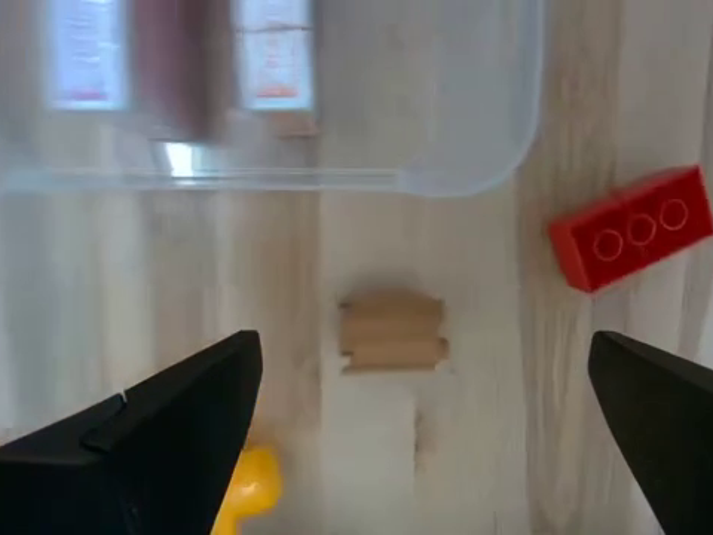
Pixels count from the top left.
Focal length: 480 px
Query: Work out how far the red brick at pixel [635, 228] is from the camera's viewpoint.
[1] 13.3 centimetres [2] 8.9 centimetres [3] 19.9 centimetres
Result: [3] 19.9 centimetres
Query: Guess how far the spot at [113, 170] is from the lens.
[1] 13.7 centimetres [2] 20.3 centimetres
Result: [2] 20.3 centimetres
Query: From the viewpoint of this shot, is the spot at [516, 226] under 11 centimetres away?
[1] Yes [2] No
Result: [2] No
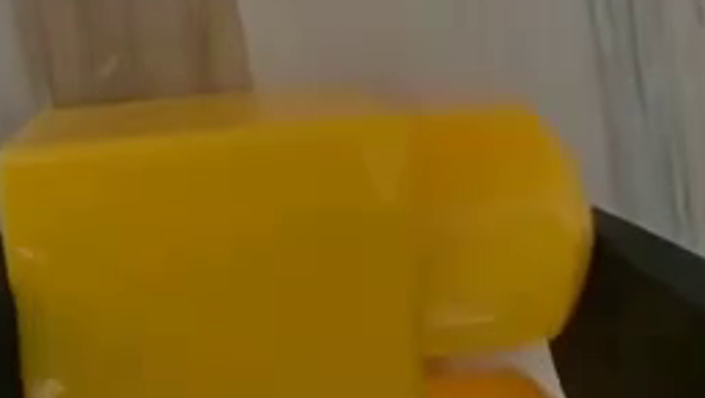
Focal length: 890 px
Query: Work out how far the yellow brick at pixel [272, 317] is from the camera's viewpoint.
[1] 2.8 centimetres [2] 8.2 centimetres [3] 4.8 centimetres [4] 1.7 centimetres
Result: [2] 8.2 centimetres
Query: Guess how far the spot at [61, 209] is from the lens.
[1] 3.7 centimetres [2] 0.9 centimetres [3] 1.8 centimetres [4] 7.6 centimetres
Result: [4] 7.6 centimetres
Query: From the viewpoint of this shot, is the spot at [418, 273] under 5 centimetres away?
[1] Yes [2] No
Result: [2] No
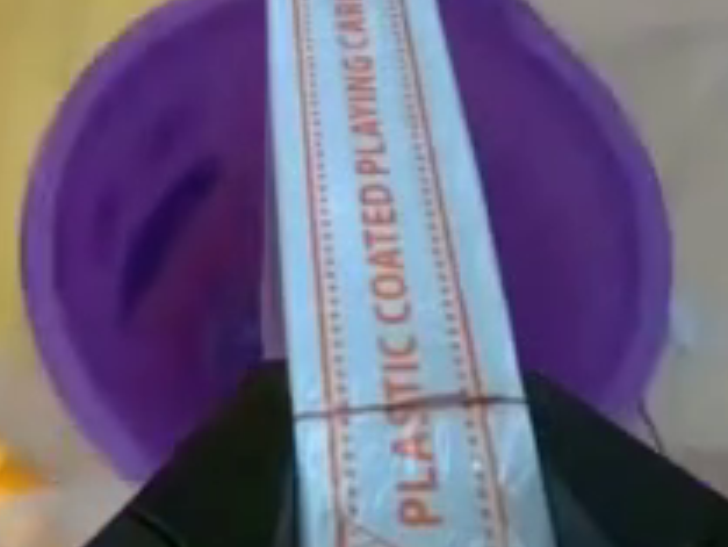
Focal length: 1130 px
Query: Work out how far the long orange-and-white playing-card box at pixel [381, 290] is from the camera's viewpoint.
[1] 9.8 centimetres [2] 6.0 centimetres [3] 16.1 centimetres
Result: [1] 9.8 centimetres
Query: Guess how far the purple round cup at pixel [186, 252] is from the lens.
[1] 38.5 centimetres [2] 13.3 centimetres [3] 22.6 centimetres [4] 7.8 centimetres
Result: [1] 38.5 centimetres
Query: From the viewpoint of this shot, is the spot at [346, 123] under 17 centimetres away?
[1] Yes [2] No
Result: [1] Yes
